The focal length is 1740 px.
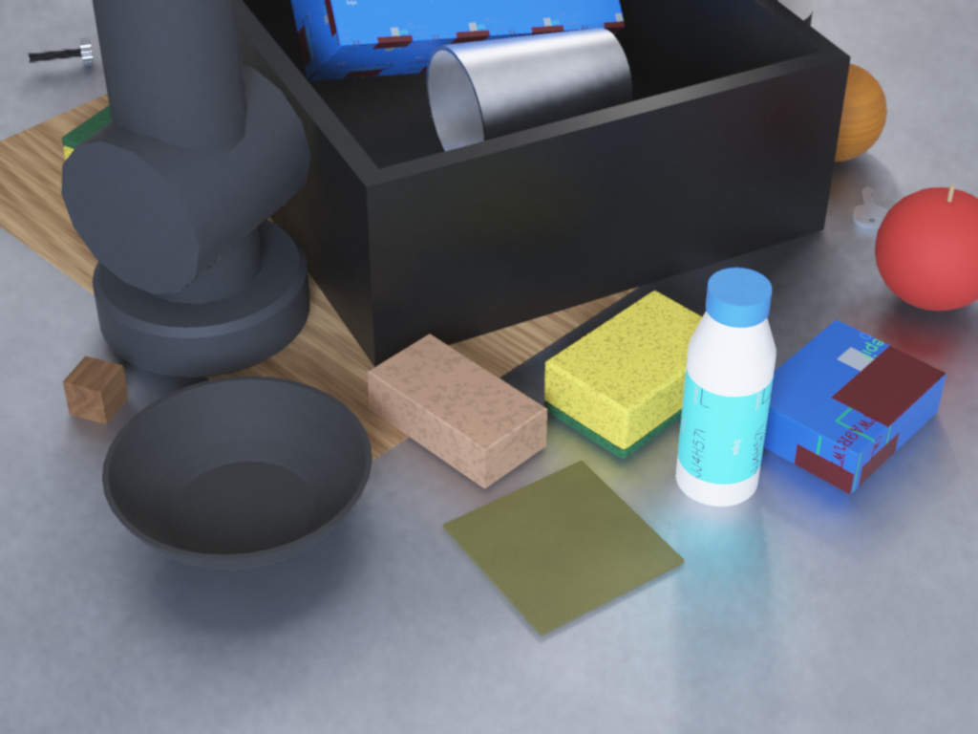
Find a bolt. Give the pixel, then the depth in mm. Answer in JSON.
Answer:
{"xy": [66, 53], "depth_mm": 1205}

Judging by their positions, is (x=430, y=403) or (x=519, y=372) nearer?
(x=430, y=403)

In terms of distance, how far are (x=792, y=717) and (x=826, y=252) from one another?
35.9 centimetres

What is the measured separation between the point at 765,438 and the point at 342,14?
366 millimetres

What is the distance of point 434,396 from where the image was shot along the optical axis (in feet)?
2.96

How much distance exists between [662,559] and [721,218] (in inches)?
9.99

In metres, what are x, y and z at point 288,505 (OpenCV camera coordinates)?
(-0.101, 0.069, 0.873)

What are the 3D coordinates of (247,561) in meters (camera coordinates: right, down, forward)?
(-0.112, 0.090, 0.805)

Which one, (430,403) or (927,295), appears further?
(927,295)

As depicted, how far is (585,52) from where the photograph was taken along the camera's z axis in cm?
107.9

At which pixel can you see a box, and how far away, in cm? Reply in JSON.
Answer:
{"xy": [457, 410], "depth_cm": 89.2}

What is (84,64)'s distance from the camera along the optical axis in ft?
3.96

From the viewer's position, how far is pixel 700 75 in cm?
112.2

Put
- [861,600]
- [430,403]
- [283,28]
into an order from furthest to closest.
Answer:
[283,28] → [430,403] → [861,600]

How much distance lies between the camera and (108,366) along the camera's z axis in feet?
3.04

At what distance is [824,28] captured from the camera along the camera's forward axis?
49.59 inches

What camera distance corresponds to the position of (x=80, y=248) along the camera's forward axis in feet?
3.44

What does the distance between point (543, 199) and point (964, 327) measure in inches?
10.07

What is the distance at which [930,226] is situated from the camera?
963 mm
